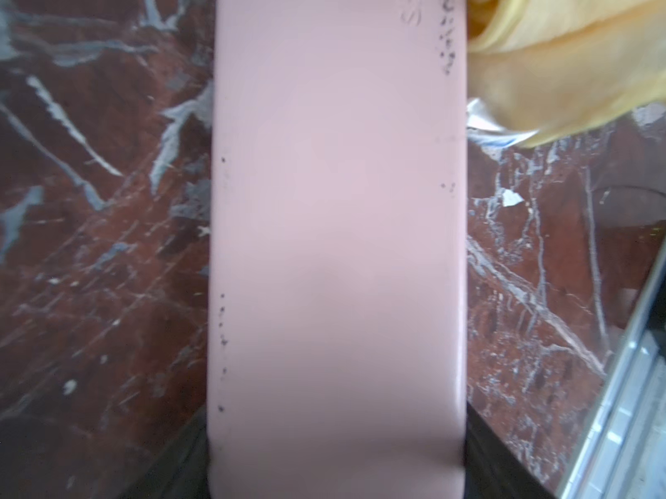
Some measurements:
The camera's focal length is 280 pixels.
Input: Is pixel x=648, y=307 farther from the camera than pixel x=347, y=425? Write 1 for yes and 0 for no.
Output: 1
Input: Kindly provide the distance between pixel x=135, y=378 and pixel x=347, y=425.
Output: roughly 2.7 inches
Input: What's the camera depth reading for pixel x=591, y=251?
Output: roughly 7.5 inches
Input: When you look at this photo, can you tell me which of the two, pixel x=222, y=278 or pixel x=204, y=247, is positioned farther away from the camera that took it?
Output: pixel x=204, y=247
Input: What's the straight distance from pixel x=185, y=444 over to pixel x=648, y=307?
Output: roughly 12.7 inches
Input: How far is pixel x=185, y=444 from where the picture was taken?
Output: roughly 3.0 inches
